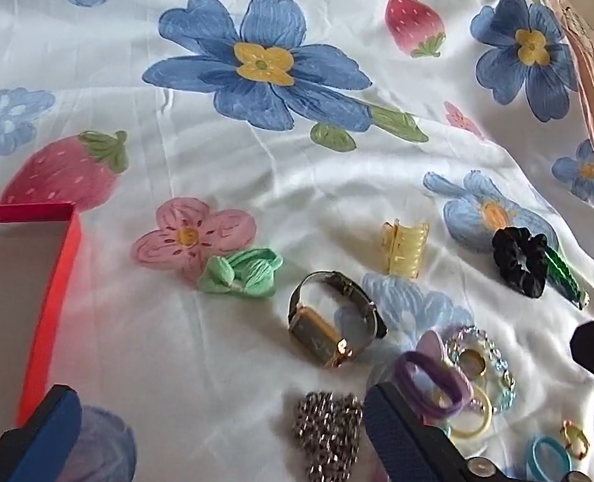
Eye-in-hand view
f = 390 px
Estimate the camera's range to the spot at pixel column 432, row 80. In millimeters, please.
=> 614 millimeters
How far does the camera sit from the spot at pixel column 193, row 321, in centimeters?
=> 22.2 centimeters
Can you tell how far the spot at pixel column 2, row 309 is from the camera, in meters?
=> 0.190 meters
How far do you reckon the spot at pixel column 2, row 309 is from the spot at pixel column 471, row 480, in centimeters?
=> 25.0 centimeters
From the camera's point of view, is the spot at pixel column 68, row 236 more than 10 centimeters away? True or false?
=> true
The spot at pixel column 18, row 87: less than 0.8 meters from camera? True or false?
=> true
